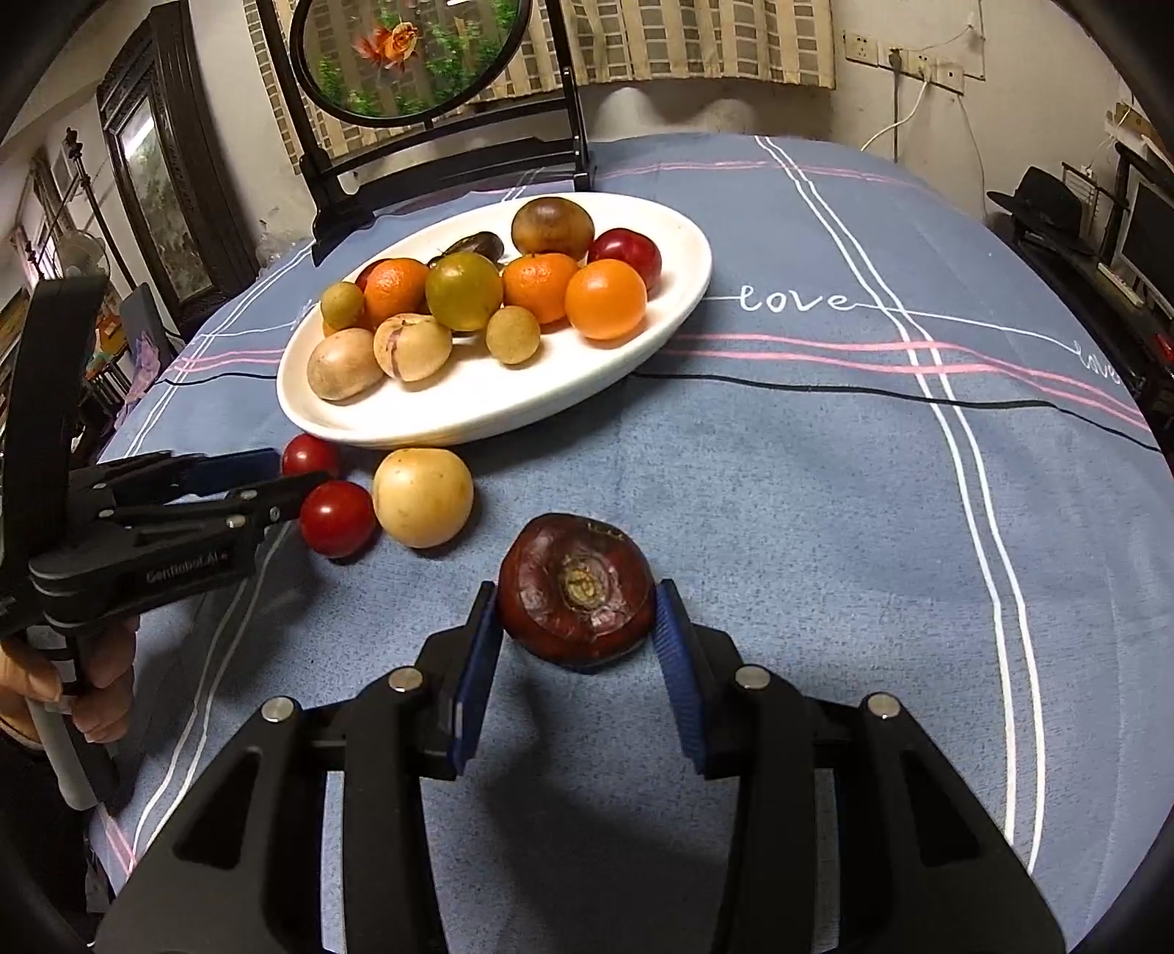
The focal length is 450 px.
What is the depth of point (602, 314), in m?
0.191
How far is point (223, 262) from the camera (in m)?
1.042
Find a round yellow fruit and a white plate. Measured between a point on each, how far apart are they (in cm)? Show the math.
Round yellow fruit: pixel (422, 488), depth: about 14.3 cm
White plate: pixel (409, 412), depth: about 20.7 cm
Offset across the image: about 4.7 cm
Depth offset = 20.7 - 14.3 = 6.4 cm
Straight-line distance = sqrt(offset across the image^2 + depth offset^2) = sqrt(4.7^2 + 6.4^2) = 7.9 cm
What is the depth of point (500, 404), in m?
0.151
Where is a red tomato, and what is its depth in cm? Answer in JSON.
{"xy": [336, 518], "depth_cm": 15.2}
